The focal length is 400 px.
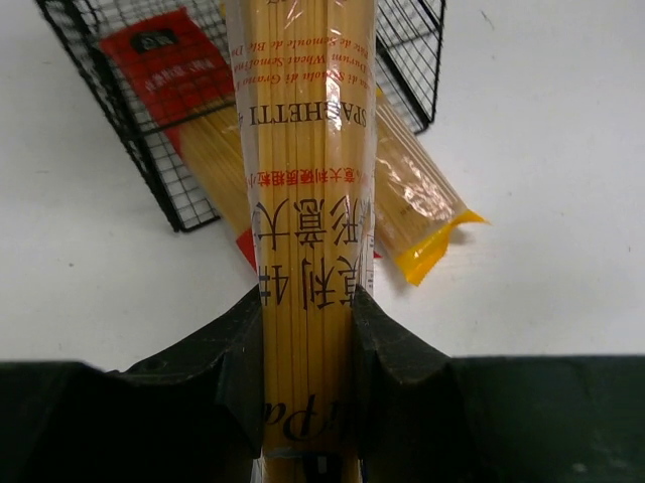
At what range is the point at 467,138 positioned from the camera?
0.38 m

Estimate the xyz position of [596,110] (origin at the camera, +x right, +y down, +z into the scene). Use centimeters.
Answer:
(28.1, -14.2, 40.4)

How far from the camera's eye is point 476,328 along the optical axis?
1.090ft

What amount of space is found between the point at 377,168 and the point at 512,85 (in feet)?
0.65

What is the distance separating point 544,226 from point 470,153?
0.10 metres

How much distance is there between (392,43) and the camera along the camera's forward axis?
39.2cm

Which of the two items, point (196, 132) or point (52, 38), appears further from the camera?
point (52, 38)

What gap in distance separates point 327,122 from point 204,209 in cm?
24.9

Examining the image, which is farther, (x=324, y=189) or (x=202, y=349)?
(x=324, y=189)

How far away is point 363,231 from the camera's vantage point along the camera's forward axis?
0.401 feet

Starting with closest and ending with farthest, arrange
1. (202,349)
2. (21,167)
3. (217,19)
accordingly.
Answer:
1. (202,349)
2. (21,167)
3. (217,19)

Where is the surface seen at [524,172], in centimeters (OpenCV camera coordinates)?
(19.1, -7.2, 37.6)

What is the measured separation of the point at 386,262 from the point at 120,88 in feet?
0.94

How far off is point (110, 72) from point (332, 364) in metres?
0.39

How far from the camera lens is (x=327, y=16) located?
0.351 feet

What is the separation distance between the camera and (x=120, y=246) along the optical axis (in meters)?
0.32

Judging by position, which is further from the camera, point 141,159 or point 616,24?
point 616,24

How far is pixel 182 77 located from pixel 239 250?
0.15m

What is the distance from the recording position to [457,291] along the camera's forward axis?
1.112 feet

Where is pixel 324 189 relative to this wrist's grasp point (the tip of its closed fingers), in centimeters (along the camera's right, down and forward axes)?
(0.5, -3.2, -4.1)

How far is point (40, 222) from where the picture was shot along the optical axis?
31.8cm

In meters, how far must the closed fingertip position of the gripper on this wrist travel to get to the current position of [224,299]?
0.19

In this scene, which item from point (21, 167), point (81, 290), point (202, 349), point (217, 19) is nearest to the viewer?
point (202, 349)

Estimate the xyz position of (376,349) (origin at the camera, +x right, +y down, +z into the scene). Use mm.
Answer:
(11, 21, 83)

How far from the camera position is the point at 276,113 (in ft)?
0.35

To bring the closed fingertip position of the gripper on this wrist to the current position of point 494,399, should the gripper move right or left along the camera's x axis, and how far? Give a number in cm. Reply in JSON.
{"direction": "right", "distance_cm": 2.0}

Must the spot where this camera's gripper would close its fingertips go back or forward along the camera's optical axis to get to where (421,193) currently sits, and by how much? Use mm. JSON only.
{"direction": "forward", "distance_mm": 168}
